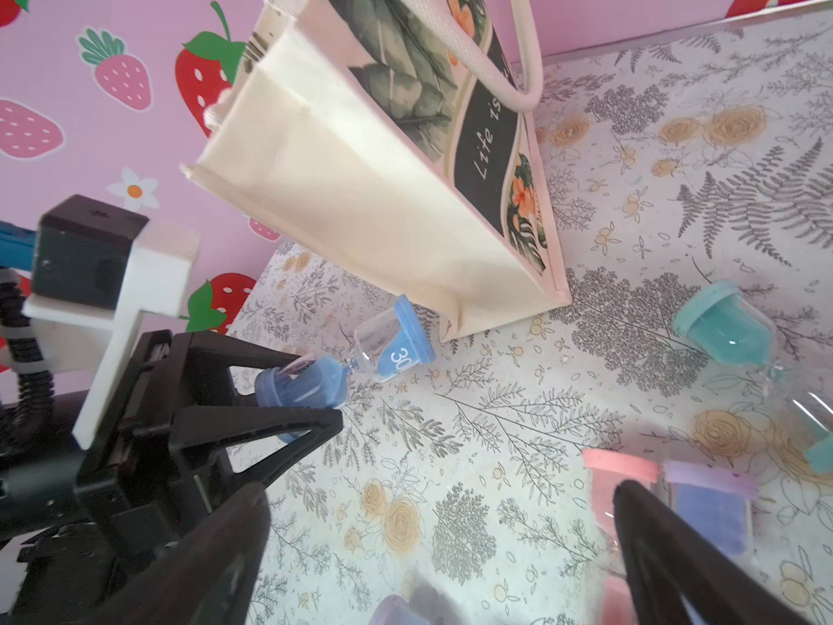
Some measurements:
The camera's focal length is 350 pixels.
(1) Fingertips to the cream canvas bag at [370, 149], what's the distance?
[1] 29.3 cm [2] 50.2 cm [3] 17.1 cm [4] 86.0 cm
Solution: 3
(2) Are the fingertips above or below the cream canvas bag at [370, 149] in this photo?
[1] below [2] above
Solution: 1
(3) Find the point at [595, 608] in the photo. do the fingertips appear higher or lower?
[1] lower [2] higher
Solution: 2
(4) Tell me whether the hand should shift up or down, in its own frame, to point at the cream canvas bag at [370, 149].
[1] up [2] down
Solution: 1
